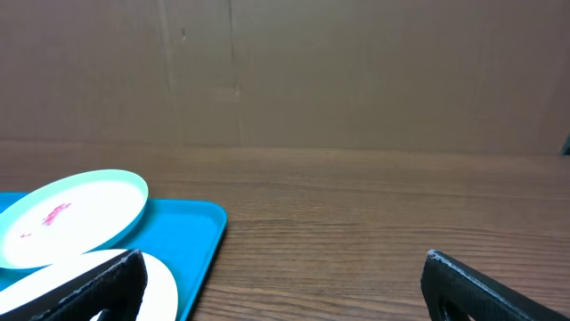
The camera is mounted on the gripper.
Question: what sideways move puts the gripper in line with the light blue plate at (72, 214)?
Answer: Estimate: 29.7 cm left.

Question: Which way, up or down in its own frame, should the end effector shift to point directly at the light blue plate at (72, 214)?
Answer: To aim directly at the light blue plate at (72, 214), the end effector must shift, in its own frame, down.

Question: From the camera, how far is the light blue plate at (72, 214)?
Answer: The camera is 40.2 cm from the light blue plate at (72, 214).

